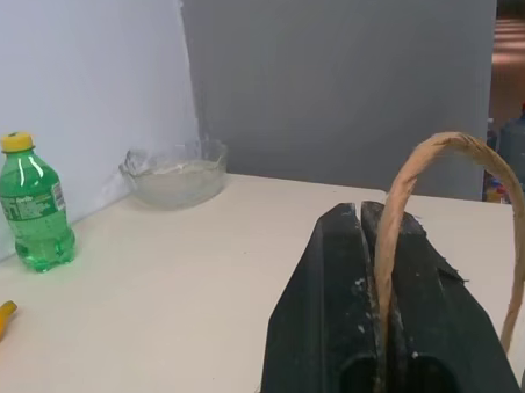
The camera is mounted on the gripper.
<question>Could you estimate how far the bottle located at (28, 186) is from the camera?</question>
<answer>Around 19.4in.</answer>
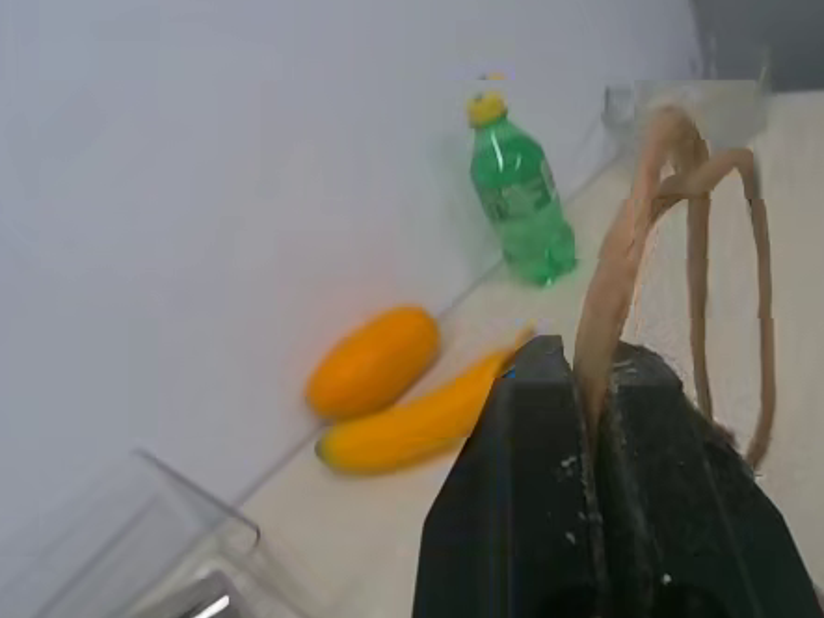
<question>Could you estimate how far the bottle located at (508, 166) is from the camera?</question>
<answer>Around 21.9in.</answer>
